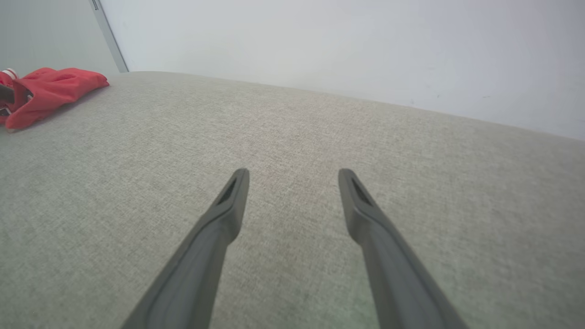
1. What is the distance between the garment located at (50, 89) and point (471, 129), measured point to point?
I'd say 48.1 cm.
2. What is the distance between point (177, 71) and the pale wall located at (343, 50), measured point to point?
I'd say 54.0 cm.
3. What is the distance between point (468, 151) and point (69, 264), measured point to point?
I'd say 28.1 cm.
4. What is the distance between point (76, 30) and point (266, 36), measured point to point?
I'd say 66.9 cm.
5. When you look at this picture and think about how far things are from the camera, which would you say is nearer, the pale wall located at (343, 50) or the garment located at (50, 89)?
The garment is in front.
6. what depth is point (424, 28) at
Close to 35.1 cm.
